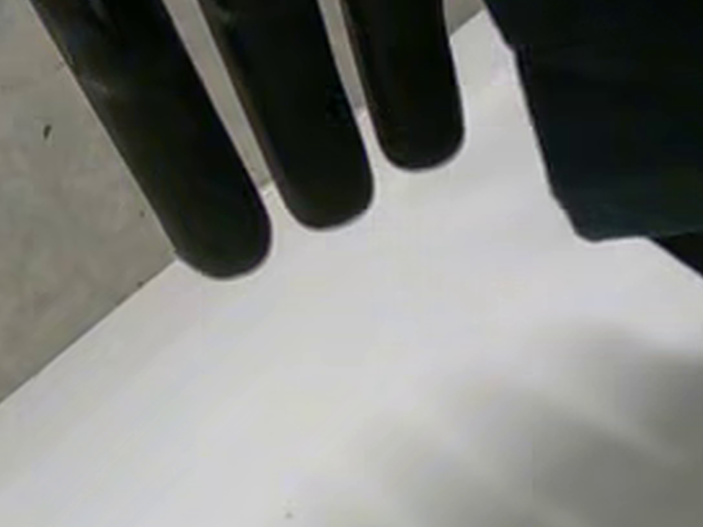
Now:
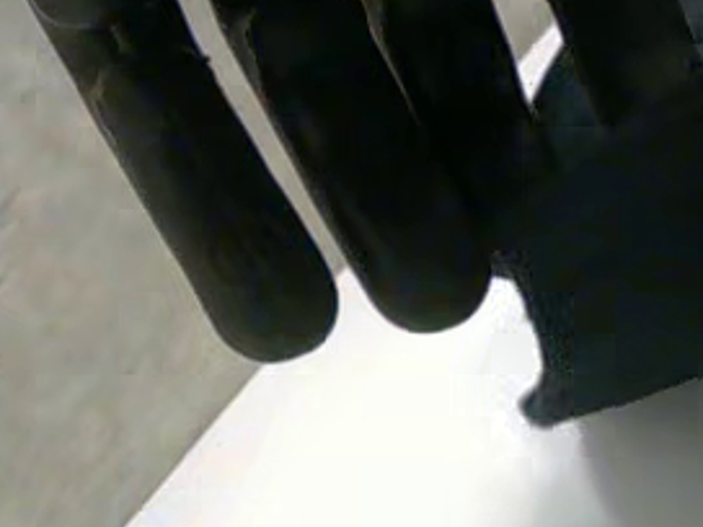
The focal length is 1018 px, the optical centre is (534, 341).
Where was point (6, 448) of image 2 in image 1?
[47, 205]
